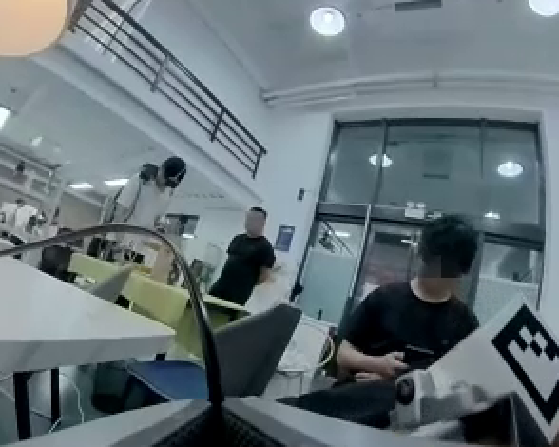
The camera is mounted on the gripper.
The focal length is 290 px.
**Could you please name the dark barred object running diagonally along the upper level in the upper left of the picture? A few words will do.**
A dark metal railing

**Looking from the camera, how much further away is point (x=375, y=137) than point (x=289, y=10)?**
about 84 centimeters

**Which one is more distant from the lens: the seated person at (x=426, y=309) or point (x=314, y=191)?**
point (x=314, y=191)

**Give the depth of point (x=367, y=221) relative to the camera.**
about 458 centimeters

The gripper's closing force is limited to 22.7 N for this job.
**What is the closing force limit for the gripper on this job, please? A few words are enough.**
22.7 N

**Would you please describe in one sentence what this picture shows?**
A tilted view of a bright indoor workspace with tables and chairs, where a person in a black T-shirt sits at the right and others stand further back near tall glass windows and doors.

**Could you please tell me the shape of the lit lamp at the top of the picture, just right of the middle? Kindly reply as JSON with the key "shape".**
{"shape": "round"}

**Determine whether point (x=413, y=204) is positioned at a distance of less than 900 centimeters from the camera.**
yes

